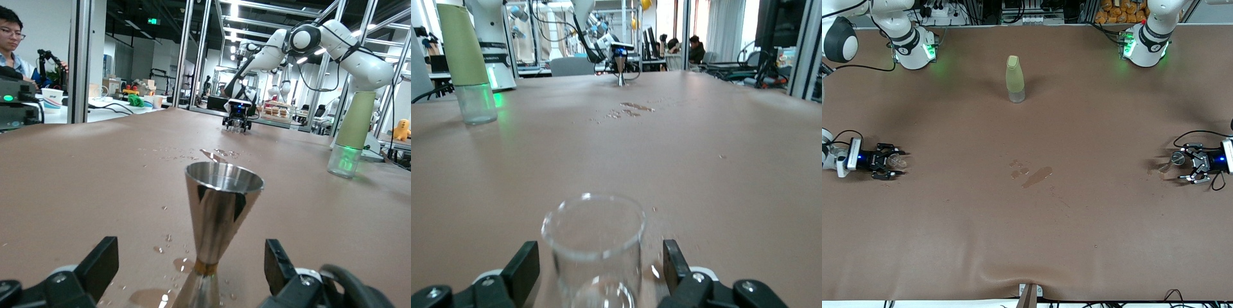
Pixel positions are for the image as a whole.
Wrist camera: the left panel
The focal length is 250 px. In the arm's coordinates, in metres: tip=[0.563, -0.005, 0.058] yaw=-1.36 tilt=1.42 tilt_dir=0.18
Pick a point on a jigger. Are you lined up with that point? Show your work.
Jigger: pixel (221, 205)
Where the gripper would land if it went straight down: (191, 251)
Error right in the image ~ 0.013 m
Error up in the image ~ -0.018 m, after correcting for the viewing angle (in raw pixels, the point is above the landing spot)
Image right, in the arm's axes = (cos(yaw), sin(yaw)) = (cos(-1.36), sin(-1.36)) = (0.209, -0.978)
Image up, in the arm's axes = (-sin(yaw), cos(yaw)) = (0.978, 0.209)
Move = error right * image right + error up * image up = 0.013 * (0.209, -0.978) + (-0.018) * (0.978, 0.209) = (-0.015, -0.016) m
Target = tip + move = (0.563, -0.005) + (-0.015, -0.016) = (0.548, -0.021) m
Length of the move = sqrt((-0.015)**2 + (-0.016)**2) = 0.022 m
Lined up (within 0.02 m)? 0.022 >= 0.02, so no
